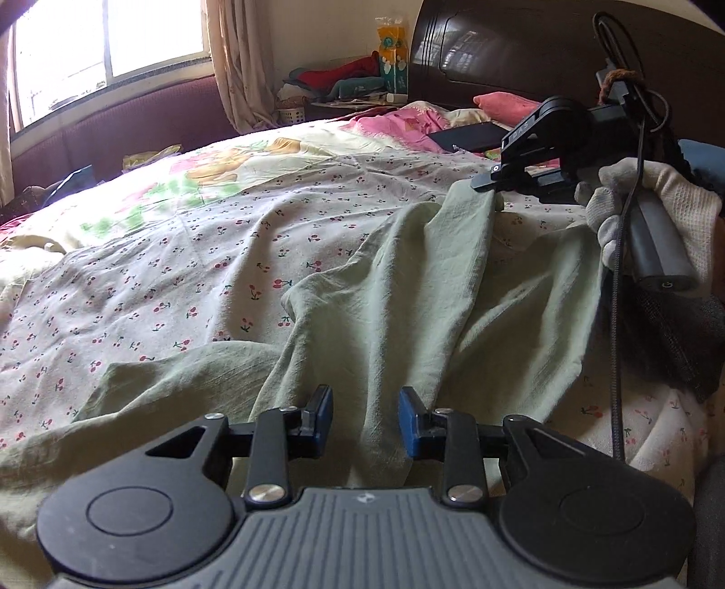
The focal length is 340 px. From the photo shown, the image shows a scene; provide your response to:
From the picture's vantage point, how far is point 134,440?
6.35 inches

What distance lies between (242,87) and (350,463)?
2035 millimetres

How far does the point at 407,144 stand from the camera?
2.245 feet

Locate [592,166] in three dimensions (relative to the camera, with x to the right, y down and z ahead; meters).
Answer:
(0.188, -0.123, 0.212)

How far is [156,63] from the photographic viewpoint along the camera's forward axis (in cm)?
128.6

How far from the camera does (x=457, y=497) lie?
5.9cm

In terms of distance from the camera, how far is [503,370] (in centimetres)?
19.5

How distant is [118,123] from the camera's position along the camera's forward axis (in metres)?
1.255

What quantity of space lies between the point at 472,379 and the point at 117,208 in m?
0.682

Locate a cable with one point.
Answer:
[616, 317]

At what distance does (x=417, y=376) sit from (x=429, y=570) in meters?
0.136

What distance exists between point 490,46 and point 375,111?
50.9 cm

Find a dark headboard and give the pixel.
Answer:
(520, 41)

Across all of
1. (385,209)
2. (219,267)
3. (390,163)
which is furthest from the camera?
(390,163)

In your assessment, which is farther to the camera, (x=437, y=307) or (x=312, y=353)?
(x=437, y=307)

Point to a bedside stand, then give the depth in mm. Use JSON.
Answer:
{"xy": [326, 112], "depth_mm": 1417}

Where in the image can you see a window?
(104, 45)

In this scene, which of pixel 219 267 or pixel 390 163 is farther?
pixel 390 163

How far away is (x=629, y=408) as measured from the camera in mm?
178

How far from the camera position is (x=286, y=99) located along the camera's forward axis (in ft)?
5.380

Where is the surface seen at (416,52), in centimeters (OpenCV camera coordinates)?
(22.2, -113.6, 112.6)

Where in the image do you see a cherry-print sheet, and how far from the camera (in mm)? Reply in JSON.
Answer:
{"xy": [181, 271], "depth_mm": 321}
